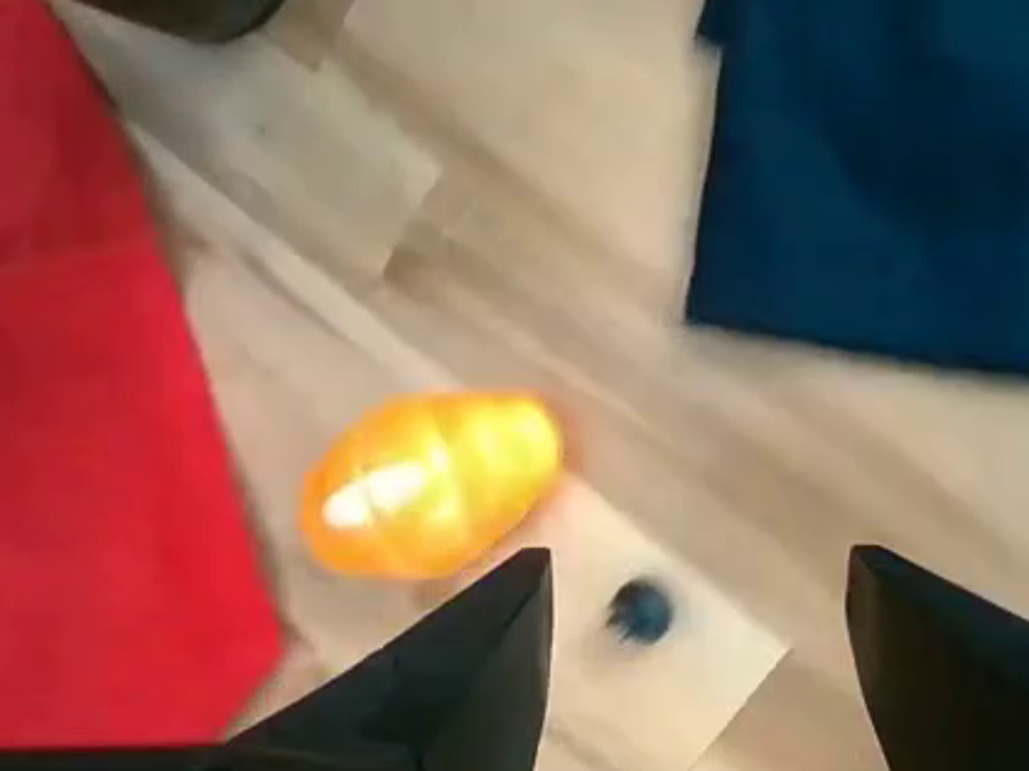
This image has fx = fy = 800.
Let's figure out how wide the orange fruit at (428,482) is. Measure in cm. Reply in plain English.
To grasp the orange fruit at (428,482), the gripper must open about 6.0 centimeters.

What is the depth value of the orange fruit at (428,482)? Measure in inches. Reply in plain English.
The orange fruit at (428,482) appears at a camera distance of 7.1 inches.

